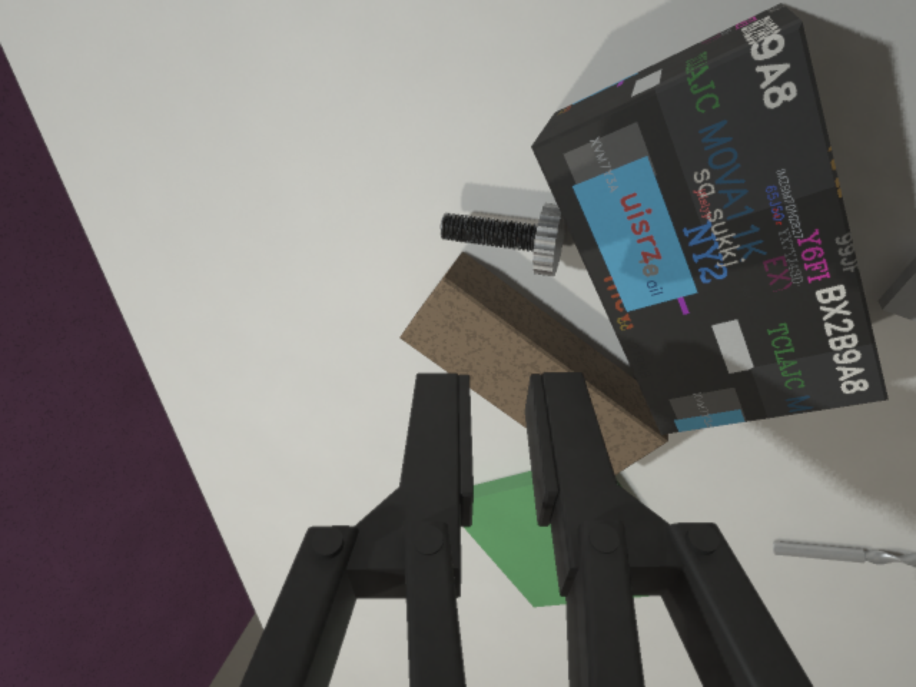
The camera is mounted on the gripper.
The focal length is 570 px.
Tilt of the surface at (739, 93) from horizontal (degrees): 0
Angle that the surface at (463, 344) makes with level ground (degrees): 0
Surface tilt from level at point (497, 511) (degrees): 0
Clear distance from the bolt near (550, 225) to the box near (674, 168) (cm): 0.5
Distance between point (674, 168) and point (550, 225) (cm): 3.7
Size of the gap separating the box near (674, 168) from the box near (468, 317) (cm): 0.9
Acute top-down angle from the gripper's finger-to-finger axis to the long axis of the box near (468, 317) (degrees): 32
